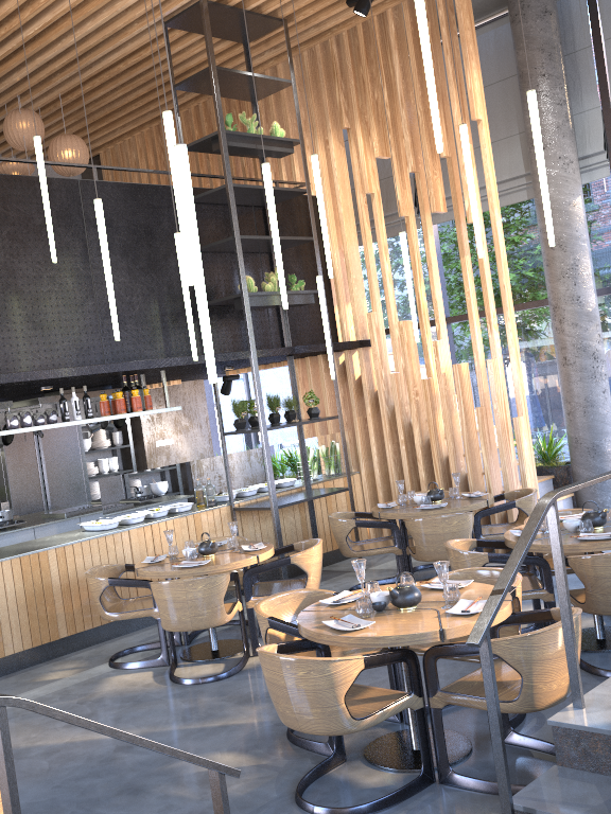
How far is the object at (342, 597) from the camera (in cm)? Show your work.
Opposite edges: (318, 603), (361, 592)
Real size ≈ 24.2 cm
Size in pixels = √((361 - 318)² + (603 - 592)²) = 44 px
Focal length ≈ 940 px
Distance from the camera = focal length × real size / size in pixels = 940 × 24.2 / 44 = 517.0 cm
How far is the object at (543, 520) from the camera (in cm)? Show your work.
Opposite edges: (541, 497), (543, 534)
Real size ≈ 25.3 cm
Size in pixels = √((543 - 541)² + (534 - 497)²) = 37 px
Distance from the camera = focal length × real size / size in pixels = 940 × 25.3 / 37 = 642.8 cm
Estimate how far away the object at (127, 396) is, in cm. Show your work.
Opposite edges: (123, 374), (130, 413)
Real size ≈ 37.2 cm
Size in pixels = √((130 - 123)² + (413 - 374)²) = 40 px
Distance from the camera = focal length × real size / size in pixels = 940 × 37.2 / 40 = 874.2 cm
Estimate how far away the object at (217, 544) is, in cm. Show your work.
Opposite edges: (183, 547), (229, 544)
Real size ≈ 37.3 cm
Size in pixels = √((229 - 183)² + (547 - 544)²) = 46 px
Distance from the camera = focal length × real size / size in pixels = 940 × 37.3 / 46 = 762.2 cm
